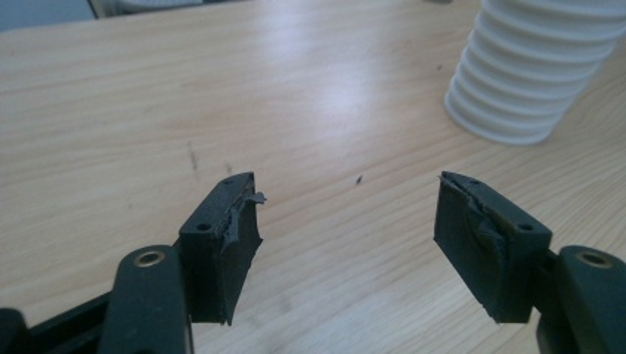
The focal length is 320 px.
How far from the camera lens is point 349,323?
154 millimetres

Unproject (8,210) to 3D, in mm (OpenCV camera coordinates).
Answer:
(-180, 19, 187)

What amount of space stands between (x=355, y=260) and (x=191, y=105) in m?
0.186

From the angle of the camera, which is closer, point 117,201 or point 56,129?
point 117,201

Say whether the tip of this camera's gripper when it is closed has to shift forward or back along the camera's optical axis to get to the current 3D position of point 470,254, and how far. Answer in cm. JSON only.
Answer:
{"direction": "back", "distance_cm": 3.1}

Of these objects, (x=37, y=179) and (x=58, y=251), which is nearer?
(x=58, y=251)

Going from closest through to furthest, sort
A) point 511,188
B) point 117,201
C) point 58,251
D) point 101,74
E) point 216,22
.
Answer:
1. point 58,251
2. point 117,201
3. point 511,188
4. point 101,74
5. point 216,22

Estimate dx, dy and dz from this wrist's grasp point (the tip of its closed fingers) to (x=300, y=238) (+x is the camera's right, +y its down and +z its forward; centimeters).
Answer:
(-1.7, 2.8, 7.2)

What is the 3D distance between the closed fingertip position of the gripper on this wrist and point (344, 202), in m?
0.091

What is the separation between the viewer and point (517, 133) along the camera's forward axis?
240mm

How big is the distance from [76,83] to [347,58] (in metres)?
0.254

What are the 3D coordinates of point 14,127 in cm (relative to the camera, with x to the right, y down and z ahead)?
(-22.2, -3.7, 23.6)

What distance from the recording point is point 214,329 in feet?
0.493

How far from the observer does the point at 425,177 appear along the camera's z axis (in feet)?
0.728

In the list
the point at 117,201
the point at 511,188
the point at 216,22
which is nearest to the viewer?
the point at 117,201

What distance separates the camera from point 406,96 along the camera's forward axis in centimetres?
29.0

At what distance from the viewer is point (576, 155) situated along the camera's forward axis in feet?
0.803

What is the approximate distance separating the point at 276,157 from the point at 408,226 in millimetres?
100

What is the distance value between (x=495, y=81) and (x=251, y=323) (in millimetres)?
222

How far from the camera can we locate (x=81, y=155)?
22.0cm

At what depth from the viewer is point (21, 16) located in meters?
1.118

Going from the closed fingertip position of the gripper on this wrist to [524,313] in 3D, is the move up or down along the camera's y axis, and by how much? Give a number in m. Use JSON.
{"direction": "down", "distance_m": 0.023}

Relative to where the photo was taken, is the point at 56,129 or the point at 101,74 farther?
the point at 101,74

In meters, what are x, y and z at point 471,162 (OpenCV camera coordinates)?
(0.116, -0.010, 0.234)

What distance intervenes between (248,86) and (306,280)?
0.626 ft

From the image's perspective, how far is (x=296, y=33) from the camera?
37.0 cm

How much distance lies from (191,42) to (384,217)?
0.939ft
